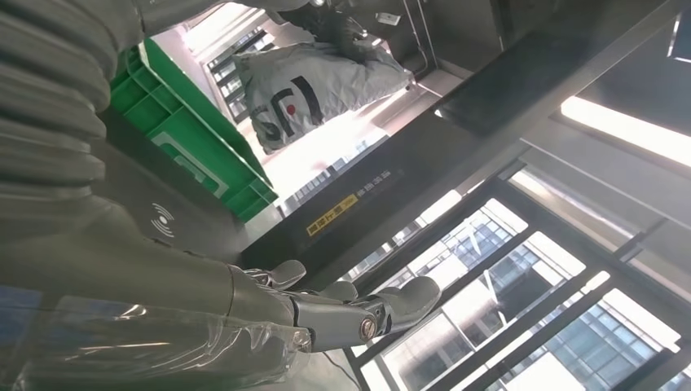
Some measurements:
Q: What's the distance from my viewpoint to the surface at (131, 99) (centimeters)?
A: 57.9
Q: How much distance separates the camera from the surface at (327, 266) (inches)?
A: 19.6
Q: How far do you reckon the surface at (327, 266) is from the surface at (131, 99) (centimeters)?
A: 42.9
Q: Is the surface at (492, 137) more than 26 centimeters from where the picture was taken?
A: yes
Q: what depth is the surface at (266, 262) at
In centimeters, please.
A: 56.1
